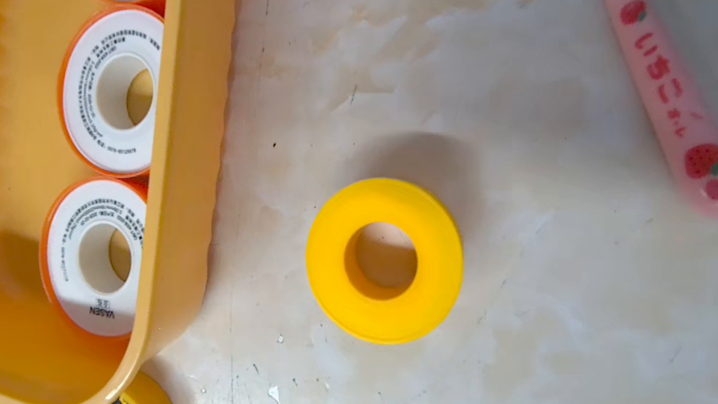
Query: How broad is the yellow spool at (387, 315)? Tell me briefly.
Result: That'd be about 57 mm.
Query: The yellow spool at (387, 315) is how far from the camera? Tell me briefly.
Result: Depth: 182 mm.
Query: I want to know how far the pink handle is from the camera. Tell me briefly.
Result: About 157 mm.
Query: Now find how far the yellow spool at (387, 315) is from the pink handle at (706, 173). Tell me briefly.
Result: I'd say 112 mm.
